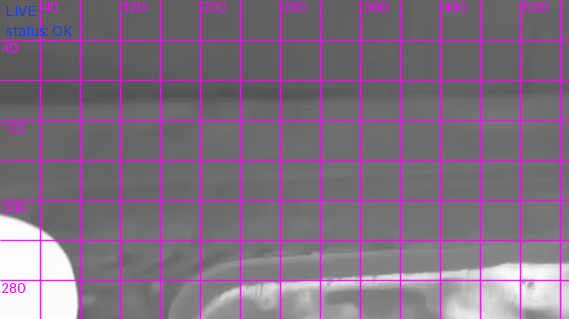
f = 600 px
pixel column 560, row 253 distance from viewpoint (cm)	39
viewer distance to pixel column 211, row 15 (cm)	59
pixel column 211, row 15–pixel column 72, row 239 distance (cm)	27
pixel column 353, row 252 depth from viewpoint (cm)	38
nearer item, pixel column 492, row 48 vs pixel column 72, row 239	pixel column 72, row 239
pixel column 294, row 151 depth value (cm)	53
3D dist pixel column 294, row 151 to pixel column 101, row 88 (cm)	23
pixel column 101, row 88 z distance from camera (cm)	63
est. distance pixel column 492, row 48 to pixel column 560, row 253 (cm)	29
